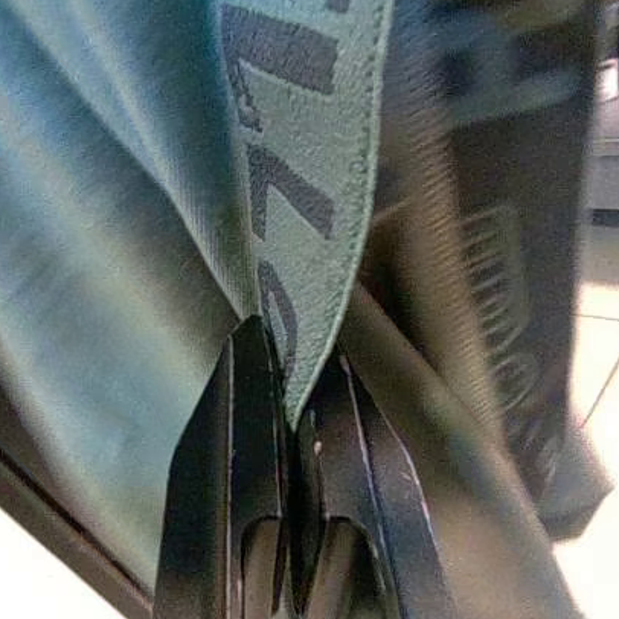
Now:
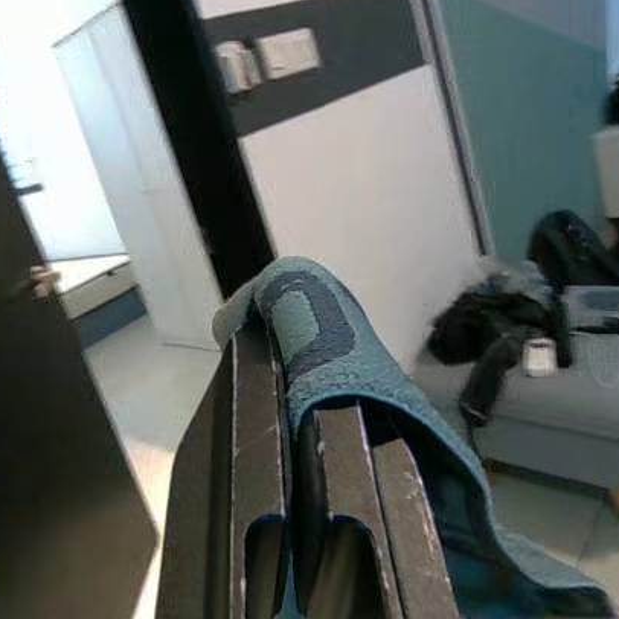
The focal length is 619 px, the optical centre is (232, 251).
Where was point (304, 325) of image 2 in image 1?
moved
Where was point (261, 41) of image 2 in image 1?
out of view
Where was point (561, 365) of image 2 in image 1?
out of view
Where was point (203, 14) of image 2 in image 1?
out of view
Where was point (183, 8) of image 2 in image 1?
out of view
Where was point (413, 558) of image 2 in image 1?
on the gripper
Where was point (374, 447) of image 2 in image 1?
on the gripper
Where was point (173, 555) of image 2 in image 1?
on the gripper
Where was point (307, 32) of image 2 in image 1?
out of view
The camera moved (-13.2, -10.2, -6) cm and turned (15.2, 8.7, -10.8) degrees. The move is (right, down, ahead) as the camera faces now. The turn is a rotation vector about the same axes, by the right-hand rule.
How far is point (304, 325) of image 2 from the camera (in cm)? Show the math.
Match in image 1: it moved, so can't triangulate
Depth by eye ≈ 8.7 cm
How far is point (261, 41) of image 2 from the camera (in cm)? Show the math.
Match in image 1: out of view, so can't triangulate
Depth by eye ≈ 109.1 cm
